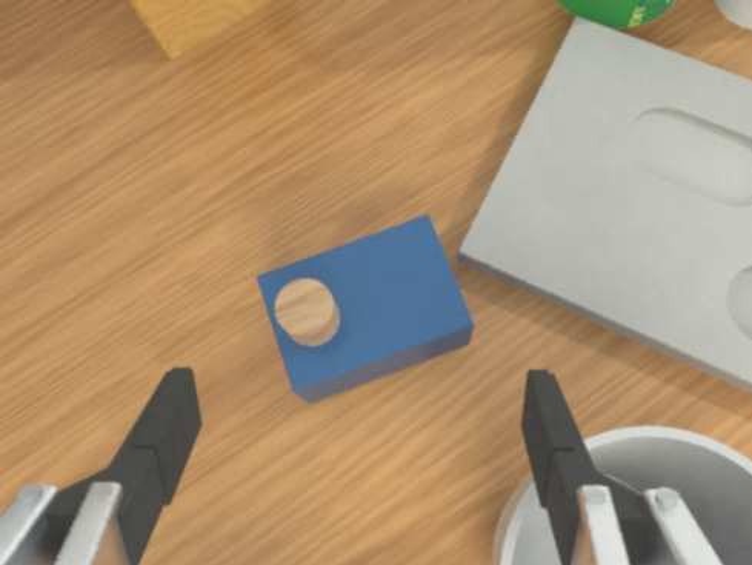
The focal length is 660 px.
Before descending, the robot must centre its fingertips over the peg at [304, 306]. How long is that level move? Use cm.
5.2 cm.
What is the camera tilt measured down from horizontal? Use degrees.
72°.
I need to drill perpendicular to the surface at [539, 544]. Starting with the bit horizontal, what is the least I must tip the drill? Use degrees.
90°.
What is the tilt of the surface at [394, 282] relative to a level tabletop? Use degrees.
0°.
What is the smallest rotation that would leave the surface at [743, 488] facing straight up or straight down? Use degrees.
88°.
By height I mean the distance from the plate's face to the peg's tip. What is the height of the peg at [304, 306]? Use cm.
2.0 cm.
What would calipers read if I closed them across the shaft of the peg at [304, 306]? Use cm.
2.3 cm.
